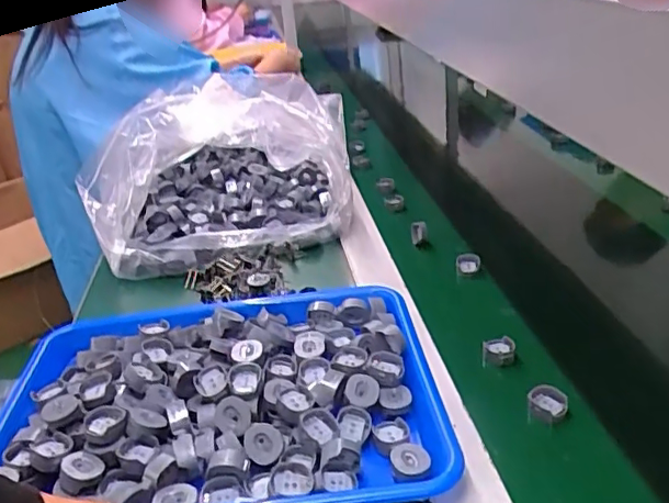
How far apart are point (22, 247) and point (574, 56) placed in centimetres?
146.8

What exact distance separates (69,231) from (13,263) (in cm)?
48.9

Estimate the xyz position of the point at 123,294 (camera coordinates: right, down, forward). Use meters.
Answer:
(-0.238, 0.049, 0.690)

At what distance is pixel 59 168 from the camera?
115.4 cm

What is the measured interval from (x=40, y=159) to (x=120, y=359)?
819 millimetres

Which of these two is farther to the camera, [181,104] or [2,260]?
[2,260]

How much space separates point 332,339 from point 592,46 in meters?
0.331

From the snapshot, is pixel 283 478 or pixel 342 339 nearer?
pixel 283 478

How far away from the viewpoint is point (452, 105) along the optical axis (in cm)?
141.1

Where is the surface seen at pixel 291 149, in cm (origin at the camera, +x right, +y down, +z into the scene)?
(-5.8, -13.6, 81.9)

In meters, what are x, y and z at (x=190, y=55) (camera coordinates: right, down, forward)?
(-0.261, -0.354, 1.105)

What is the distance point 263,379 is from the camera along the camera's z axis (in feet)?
1.544

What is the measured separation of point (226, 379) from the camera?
18.33 inches

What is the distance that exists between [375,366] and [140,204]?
418mm

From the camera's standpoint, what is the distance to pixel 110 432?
0.429 meters

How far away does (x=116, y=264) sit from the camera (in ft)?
2.241

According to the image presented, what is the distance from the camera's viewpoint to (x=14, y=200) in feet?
6.523

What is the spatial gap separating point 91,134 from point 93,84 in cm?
8.8

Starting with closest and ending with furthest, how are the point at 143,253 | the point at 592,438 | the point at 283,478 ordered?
the point at 283,478, the point at 592,438, the point at 143,253

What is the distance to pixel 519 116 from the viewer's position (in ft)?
3.588

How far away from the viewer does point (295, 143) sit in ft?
2.660

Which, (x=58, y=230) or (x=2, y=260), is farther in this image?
(x=2, y=260)

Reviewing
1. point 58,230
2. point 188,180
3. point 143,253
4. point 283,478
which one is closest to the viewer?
point 283,478
